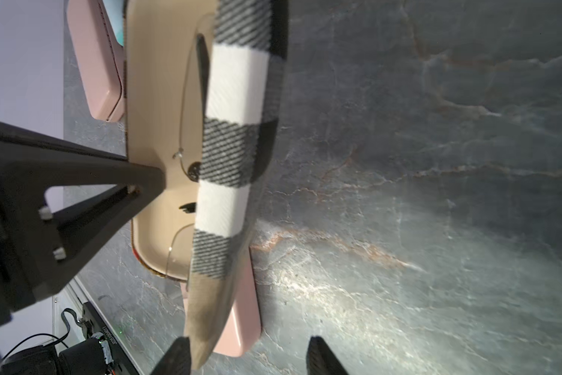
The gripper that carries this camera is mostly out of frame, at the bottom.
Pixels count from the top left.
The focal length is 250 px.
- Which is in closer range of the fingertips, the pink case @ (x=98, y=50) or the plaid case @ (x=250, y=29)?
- Go with the plaid case.
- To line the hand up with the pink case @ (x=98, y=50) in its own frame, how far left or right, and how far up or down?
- Move the gripper 16.8 cm left and 11.1 cm up.
